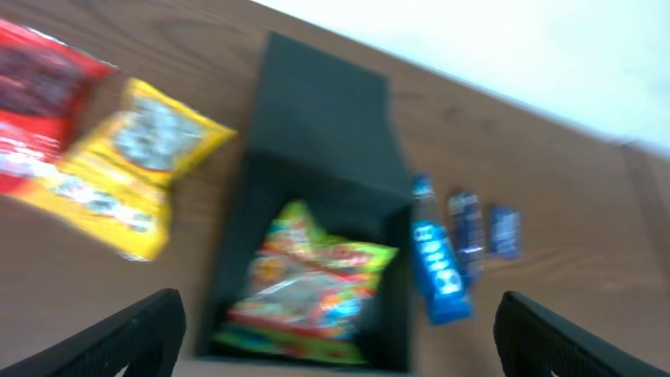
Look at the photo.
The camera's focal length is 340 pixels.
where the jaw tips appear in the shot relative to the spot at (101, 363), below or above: Above
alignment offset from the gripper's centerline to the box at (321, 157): Left 0.6 inches; down 2.2 inches
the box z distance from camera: 14.2 inches
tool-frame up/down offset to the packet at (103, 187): Down 2.4 inches
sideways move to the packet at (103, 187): Left 8.3 inches
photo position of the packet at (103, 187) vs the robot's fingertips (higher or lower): Higher
